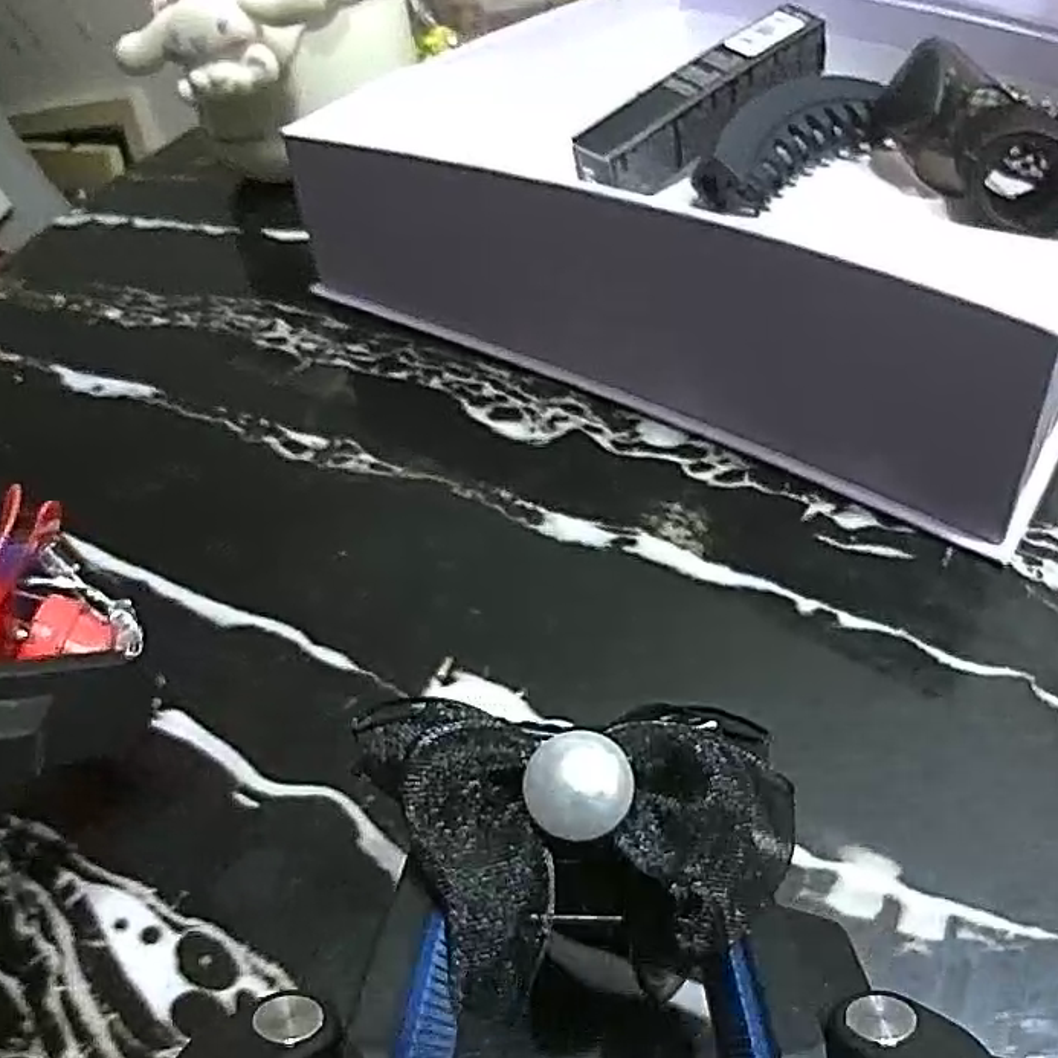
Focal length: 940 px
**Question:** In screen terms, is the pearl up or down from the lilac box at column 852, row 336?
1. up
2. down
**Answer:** 2

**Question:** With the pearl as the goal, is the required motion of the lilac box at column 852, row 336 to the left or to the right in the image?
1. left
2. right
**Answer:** 1

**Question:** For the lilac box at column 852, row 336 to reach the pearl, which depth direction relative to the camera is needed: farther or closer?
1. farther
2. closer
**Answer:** 2

